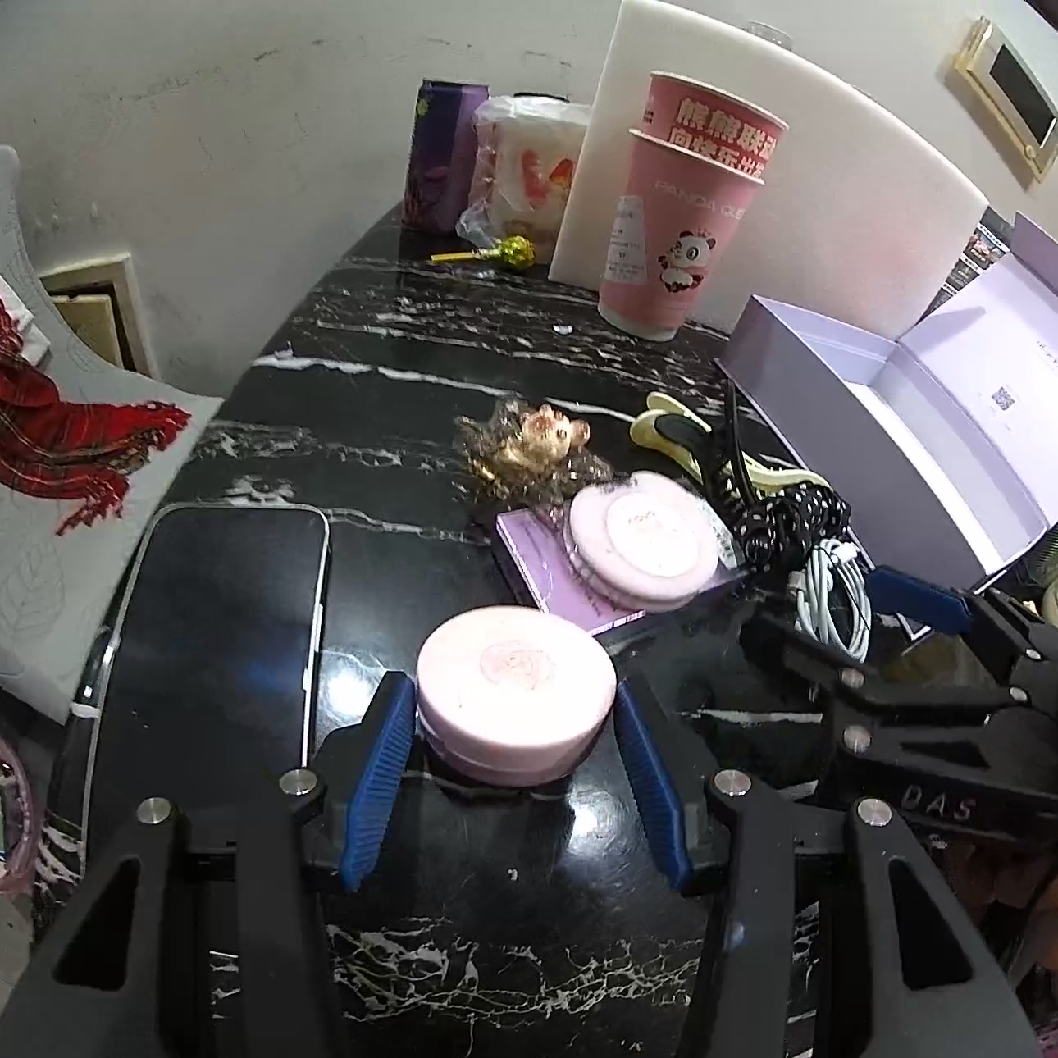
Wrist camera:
Operator: If you stood beside the camera facing the same way as the lens, which side is the phone on, right or left?
Robot: Left.
Operator: Which way could the round pink jar slide in the image and risk hitting the phone, left or right?
Robot: Left.
